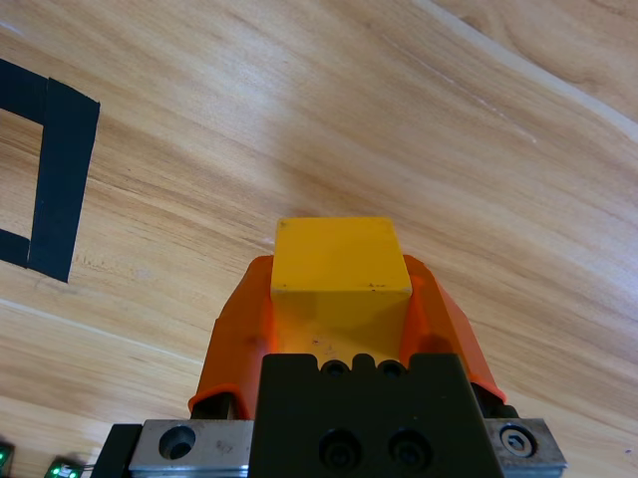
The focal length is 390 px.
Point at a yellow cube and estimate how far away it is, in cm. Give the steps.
Position in the image: (340, 288)
Edge pixels: (271, 290), (411, 290)
Span in pixels = 411 - 271 = 140 px
Physical span ≈ 4.2 cm
Depth = focal length * physical span / span in pixels = 390 * 4.2 / 140 = 11.7 cm
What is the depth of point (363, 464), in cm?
6.2
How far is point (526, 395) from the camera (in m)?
0.256
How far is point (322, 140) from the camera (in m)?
0.163
